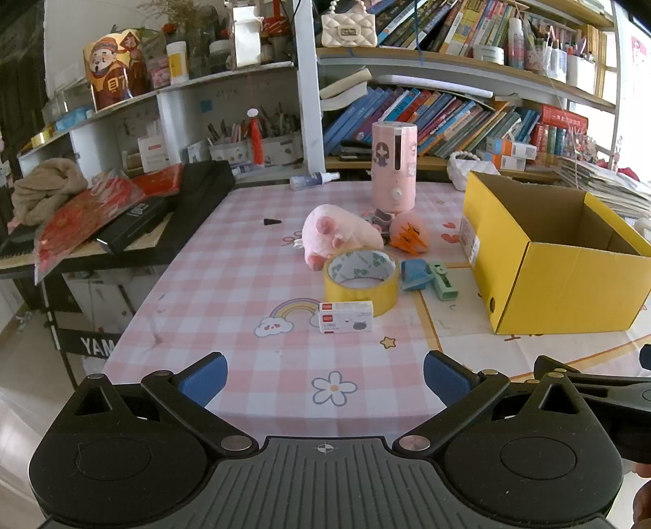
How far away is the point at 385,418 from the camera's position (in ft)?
0.77

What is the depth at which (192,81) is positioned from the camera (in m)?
0.62

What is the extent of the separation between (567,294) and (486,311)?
0.10 m

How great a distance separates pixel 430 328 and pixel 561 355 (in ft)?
0.53

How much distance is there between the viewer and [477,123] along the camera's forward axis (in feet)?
2.20

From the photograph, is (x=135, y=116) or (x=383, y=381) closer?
(x=383, y=381)

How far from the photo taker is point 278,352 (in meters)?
0.30

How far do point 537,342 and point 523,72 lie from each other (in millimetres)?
688

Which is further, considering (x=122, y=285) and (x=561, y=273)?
(x=122, y=285)

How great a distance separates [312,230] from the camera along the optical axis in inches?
15.04

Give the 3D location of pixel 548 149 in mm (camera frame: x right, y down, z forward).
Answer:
(717, -427, 721)

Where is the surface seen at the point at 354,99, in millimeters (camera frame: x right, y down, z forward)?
(66, -434, 632)

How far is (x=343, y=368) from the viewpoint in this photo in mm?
281

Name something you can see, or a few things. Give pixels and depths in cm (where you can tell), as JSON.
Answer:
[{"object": "orange clip", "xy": [408, 240], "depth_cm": 41.1}, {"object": "small white box", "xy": [345, 318], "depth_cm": 30.6}, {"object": "pink plush toy", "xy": [337, 236], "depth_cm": 37.2}, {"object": "pink cylindrical humidifier", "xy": [394, 167], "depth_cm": 49.4}, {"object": "spray bottle", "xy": [313, 180], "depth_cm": 66.8}, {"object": "yellow tape roll", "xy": [361, 281]}]

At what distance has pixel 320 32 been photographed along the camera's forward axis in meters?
0.52

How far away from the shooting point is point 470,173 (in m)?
0.39

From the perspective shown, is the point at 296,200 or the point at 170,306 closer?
the point at 170,306

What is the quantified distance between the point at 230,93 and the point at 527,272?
982 millimetres
